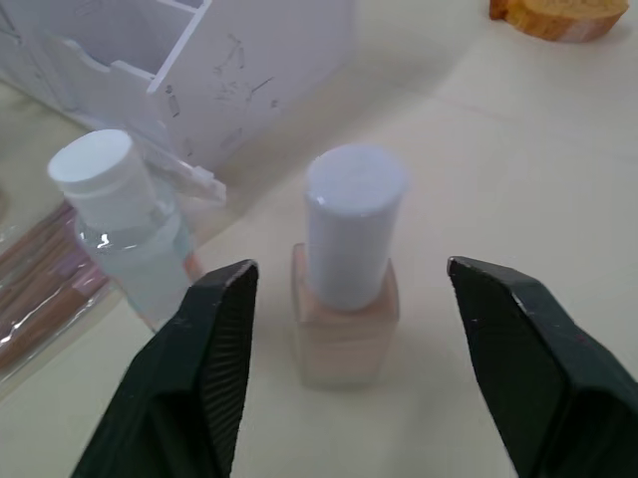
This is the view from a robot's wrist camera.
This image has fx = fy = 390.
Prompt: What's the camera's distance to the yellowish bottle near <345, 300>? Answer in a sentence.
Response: Relative to the camera, the yellowish bottle near <345, 300> sits at a depth of 0.110 metres.

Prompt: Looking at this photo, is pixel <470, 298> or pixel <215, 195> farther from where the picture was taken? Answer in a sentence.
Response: Depth comparison of pixel <470, 298> and pixel <215, 195>: the farther is pixel <215, 195>.

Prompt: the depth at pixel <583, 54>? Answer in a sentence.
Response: As far as I can tell, pixel <583, 54> is 0.318 metres from the camera.

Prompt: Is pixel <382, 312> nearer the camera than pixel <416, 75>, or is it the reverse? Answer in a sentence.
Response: Between pixel <382, 312> and pixel <416, 75>, the lens is nearest to pixel <382, 312>.

